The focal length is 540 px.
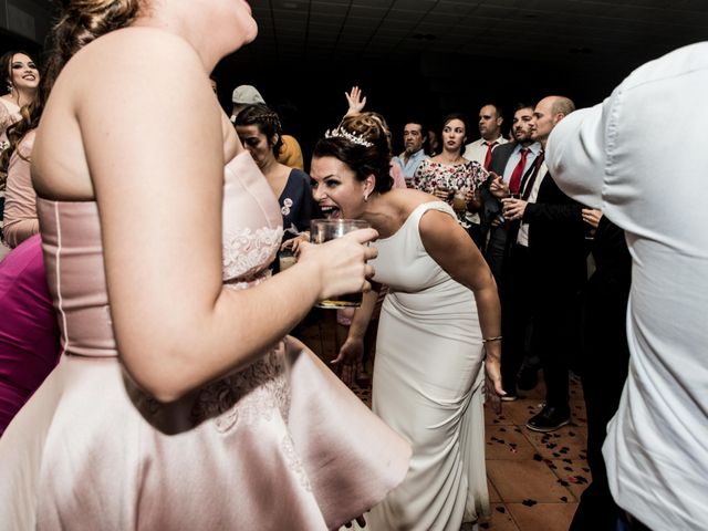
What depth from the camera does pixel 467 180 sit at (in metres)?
4.82

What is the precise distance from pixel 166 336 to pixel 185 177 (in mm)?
163

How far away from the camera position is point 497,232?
418cm

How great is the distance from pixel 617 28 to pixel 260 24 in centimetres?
614

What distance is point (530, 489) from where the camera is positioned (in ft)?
8.62

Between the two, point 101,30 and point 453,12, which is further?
point 453,12

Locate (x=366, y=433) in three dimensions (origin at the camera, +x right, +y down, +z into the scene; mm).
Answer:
(23, 297, 949)

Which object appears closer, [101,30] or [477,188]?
[101,30]

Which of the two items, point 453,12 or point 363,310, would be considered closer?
point 363,310

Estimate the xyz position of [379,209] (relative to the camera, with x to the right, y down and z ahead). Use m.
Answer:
(0.11, -0.23, 2.22)

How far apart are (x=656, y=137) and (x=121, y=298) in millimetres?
737

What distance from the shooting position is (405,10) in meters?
8.48

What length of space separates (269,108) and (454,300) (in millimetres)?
1920

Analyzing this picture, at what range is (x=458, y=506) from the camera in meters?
2.15

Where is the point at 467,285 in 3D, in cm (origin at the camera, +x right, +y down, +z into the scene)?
(44, 8, 206)

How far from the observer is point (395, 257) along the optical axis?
2.09 meters

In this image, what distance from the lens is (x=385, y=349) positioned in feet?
7.63

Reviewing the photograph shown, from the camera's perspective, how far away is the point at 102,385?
697 millimetres

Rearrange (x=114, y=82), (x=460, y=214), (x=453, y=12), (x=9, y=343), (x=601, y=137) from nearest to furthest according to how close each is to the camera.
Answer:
(x=114, y=82)
(x=601, y=137)
(x=9, y=343)
(x=460, y=214)
(x=453, y=12)

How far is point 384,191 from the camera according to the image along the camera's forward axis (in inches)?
90.0

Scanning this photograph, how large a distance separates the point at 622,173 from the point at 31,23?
8.93 meters

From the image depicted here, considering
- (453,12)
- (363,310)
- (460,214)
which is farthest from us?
(453,12)

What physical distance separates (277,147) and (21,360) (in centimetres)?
261
